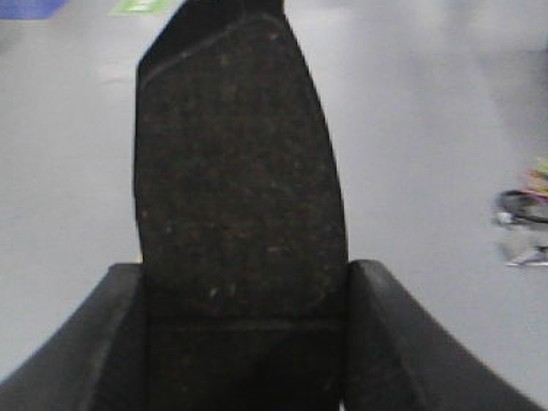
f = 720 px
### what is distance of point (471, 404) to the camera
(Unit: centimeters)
It's 8.1 centimeters away.

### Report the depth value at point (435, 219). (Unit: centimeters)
The camera is 208.4 centimeters from point (435, 219).

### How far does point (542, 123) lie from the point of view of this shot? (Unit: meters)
That's 2.571 meters.

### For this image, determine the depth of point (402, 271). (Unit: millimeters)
1876 millimeters or so.

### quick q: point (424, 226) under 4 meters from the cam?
yep

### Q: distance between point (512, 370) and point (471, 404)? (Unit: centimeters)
162.5 centimeters or so.

